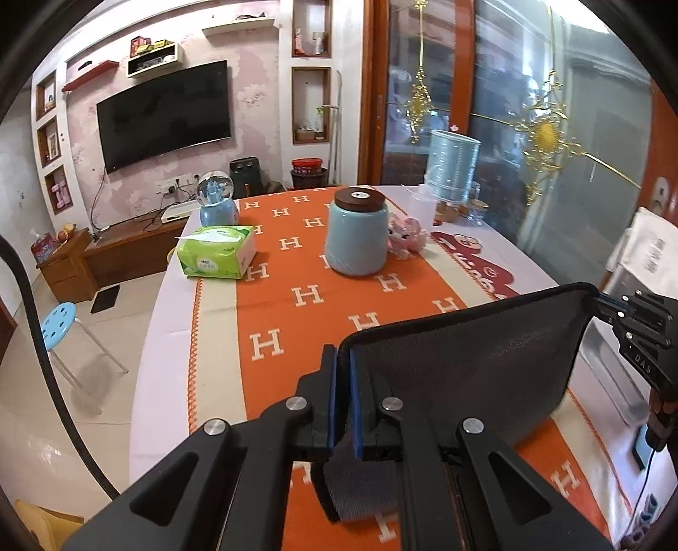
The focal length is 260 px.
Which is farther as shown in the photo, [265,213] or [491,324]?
[265,213]

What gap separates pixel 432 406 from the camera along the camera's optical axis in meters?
0.13

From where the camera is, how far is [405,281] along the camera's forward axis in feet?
1.54

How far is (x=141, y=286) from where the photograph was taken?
5.186ft

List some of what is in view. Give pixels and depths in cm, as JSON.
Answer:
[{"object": "orange runner", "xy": [314, 293], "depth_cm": 44.1}, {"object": "towel", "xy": [466, 373], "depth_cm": 13.9}]

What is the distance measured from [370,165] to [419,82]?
0.66 meters

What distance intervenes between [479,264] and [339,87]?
177.7cm

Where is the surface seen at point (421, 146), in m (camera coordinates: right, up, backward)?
(0.477, 0.795, -1.274)

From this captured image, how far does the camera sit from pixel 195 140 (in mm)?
1498

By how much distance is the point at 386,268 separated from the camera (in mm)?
500

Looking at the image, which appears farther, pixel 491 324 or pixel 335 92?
pixel 335 92

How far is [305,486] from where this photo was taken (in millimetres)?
210

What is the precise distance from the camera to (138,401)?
25.7cm

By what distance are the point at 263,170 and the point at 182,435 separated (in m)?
2.01

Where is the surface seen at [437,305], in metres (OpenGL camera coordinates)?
(0.171, -0.031, -0.424)

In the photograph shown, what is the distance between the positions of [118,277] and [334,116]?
2.15m

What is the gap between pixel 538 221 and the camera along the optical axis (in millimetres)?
618

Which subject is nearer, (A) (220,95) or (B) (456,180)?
(B) (456,180)
